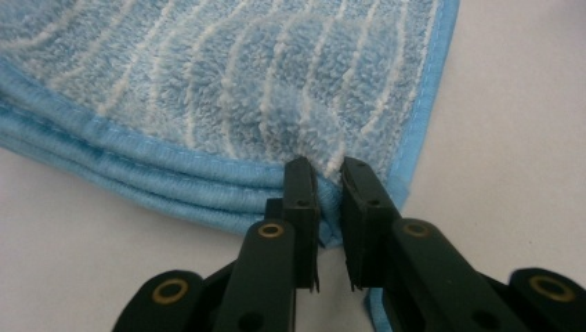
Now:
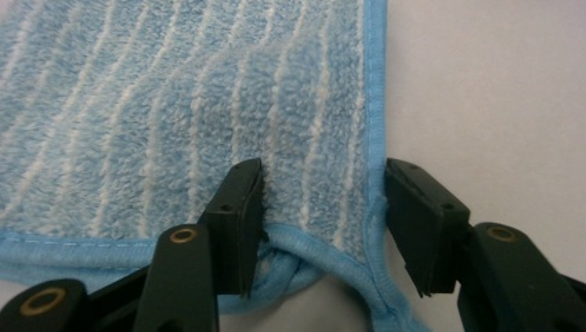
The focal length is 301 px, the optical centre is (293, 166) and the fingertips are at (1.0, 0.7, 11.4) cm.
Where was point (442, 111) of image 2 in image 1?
[481, 117]
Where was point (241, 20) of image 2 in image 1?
out of view
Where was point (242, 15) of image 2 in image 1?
out of view
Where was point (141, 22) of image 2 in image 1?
out of view
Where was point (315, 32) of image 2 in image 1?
[392, 22]
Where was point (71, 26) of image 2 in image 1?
out of view
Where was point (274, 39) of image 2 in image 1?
[348, 19]
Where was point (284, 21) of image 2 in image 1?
[358, 5]
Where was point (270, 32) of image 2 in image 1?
[344, 12]
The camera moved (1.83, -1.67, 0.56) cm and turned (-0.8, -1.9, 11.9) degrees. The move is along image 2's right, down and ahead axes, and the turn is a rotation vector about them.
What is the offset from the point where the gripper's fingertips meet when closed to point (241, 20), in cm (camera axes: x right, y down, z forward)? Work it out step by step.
Same point in image 1: out of view, so can't triangulate
Estimated depth ≈ 12.2 cm
Right of the camera = (x − centre x) × depth / focal length = (241 − 293) × 12.2 / 301 = -2.1 cm
Down from the camera = (y − centre y) × depth / focal length = (20 − 166) × 12.2 / 301 = -5.9 cm
From the fingertips = (right, down, depth) − fingertips = (-2.1, -5.9, 12.2) − (1.0, 0.7, 11.4) = (-3.1, -6.6, 0.8) cm
Between the fingers? no
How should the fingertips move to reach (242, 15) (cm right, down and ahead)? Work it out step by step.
Same point in image 1: out of view, so can't triangulate
Estimated depth ≈ 12.3 cm
Right of the camera = (x − centre x) × depth / focal length = (242 − 293) × 12.3 / 301 = -2.1 cm
Down from the camera = (y − centre y) × depth / focal length = (15 − 166) × 12.3 / 301 = -6.2 cm
From the fingertips = (right, down, depth) − fingertips = (-2.1, -6.2, 12.3) − (1.0, 0.7, 11.4) = (-3.1, -6.9, 0.9) cm
Between the fingers? no
